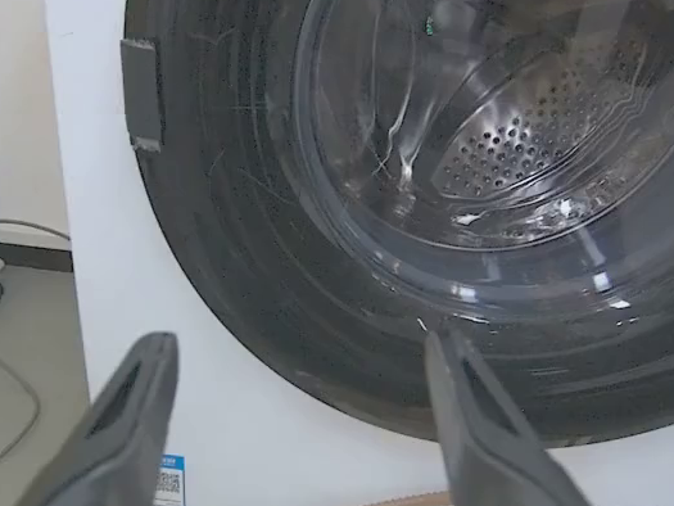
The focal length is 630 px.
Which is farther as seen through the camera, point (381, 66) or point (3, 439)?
point (3, 439)

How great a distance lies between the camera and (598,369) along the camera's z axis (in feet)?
1.477

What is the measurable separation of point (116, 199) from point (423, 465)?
0.338 metres

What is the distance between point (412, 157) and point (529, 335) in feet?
0.511

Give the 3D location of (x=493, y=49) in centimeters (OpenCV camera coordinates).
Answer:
(10.3, -13.4, 43.3)

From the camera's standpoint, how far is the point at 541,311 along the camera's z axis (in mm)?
476

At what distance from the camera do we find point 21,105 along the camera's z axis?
97.9cm

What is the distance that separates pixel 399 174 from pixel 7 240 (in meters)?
0.869

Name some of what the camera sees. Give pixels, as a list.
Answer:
- glass window (525, 126)

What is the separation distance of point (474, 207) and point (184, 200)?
214 mm

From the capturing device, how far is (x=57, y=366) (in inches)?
34.22

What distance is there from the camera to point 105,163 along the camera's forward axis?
42.6 cm

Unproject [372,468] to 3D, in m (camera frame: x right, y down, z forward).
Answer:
(0.032, 0.193, 0.548)

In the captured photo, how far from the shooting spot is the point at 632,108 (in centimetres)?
44.0

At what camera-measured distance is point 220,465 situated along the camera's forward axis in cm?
55.7

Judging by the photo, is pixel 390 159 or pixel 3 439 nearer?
pixel 390 159

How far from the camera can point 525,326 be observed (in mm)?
465

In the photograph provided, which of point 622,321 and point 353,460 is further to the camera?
point 353,460
